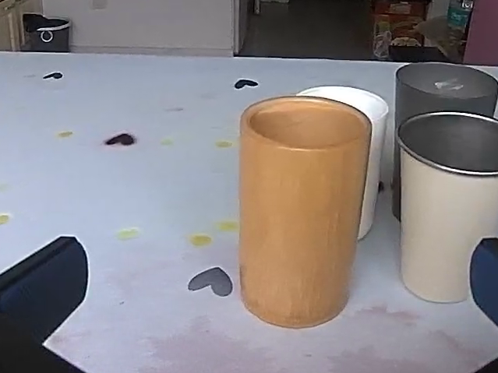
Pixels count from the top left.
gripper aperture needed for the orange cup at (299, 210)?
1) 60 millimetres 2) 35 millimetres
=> 1
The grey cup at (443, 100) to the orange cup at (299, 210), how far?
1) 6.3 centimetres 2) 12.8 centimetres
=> 2
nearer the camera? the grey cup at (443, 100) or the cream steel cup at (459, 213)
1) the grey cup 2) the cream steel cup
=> 2
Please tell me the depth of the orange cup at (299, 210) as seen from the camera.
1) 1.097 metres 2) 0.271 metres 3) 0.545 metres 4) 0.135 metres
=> 2
